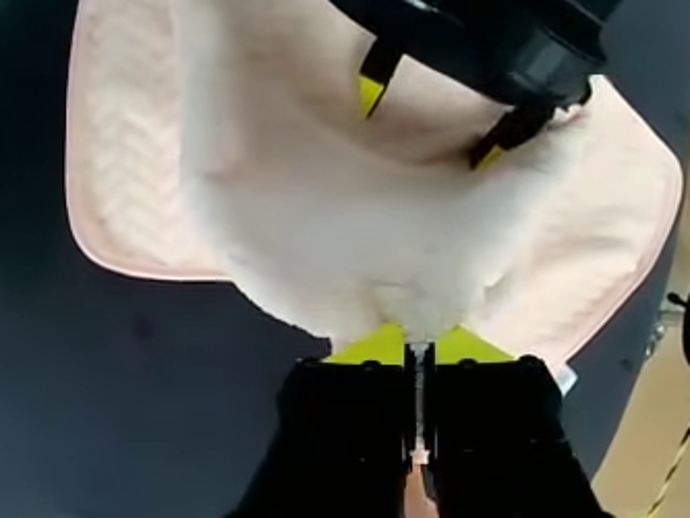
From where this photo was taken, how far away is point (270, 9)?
282mm
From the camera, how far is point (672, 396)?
1335mm
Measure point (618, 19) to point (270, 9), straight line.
367mm
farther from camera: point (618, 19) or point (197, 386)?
Point (618, 19)
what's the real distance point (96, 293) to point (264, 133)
164mm
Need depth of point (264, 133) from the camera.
263mm
